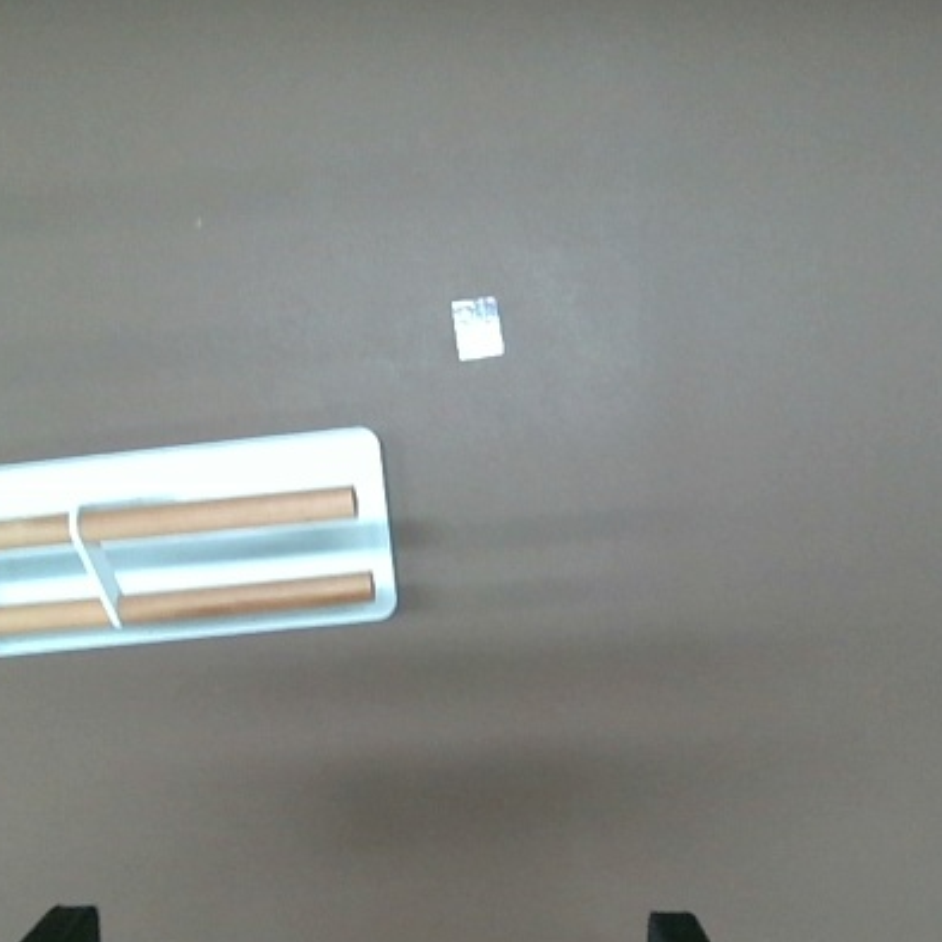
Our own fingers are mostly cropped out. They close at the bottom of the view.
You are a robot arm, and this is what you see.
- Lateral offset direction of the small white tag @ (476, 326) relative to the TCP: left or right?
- Hmm, right.
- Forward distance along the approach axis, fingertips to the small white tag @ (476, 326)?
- Roughly 14 inches ahead of the tips.
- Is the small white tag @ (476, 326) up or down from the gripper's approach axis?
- Move up.
